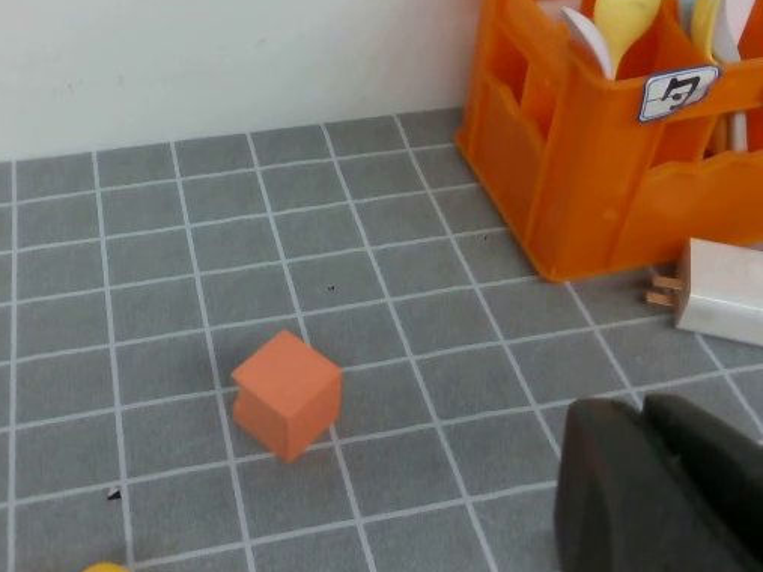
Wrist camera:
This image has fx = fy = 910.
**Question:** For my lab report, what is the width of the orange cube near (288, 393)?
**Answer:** About 5.3 cm, judging by the image.

